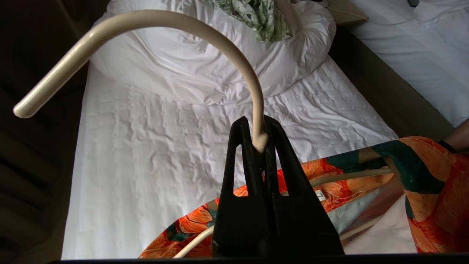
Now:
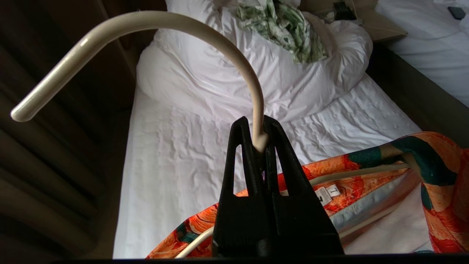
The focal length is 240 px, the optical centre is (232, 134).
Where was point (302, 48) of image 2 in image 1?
[265, 26]
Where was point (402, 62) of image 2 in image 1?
[363, 47]
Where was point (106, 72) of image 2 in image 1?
[55, 47]
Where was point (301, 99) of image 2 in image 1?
[264, 80]
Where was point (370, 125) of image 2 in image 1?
[330, 106]
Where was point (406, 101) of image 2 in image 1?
[365, 85]
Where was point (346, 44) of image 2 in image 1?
[310, 24]
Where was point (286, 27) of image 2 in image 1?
[249, 2]
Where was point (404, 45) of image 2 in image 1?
[365, 30]
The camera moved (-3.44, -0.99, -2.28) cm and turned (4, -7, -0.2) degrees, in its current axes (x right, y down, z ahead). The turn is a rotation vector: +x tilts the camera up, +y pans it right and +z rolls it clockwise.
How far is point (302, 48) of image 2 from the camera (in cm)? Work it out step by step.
In image 1: (265, 26)
Lens distortion: small
Corrected for the turn = (265, 26) rotated by (-4, 7, 0.2) degrees = (294, 43)
Parallax in x = 294 - 302 = -8 px, too small to triangulate
Depth ≈ 91.2 cm
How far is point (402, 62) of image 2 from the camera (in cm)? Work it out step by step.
In image 1: (363, 47)
Lens distortion: small
Corrected for the turn = (363, 47) rotated by (-4, 7, 0.2) degrees = (401, 60)
Parallax in y = 60 - 62 = -2 px, too small to triangulate
Depth ≈ 168.4 cm
